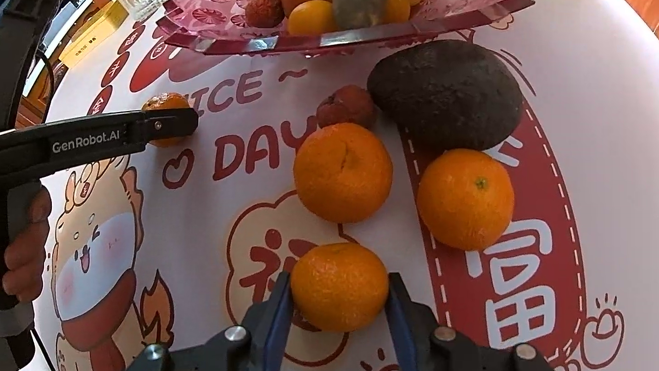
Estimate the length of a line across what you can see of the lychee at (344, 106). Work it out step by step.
Actual span ≈ 2.9 cm
Endpoints: (318, 106), (375, 107)
Span in the image = √((375 - 318)² + (107 - 106)²) = 57 px
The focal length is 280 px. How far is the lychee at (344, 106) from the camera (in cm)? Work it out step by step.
Depth = focal length · actual span / span in the image = 280 · 2.9 / 57 = 14.2 cm
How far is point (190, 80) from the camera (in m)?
0.202
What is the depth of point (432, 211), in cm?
11.1
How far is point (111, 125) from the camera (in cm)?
8.9
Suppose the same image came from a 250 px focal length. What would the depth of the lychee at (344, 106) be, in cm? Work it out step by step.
Depth = focal length · actual span / span in the image = 250 · 2.9 / 57 = 12.7 cm
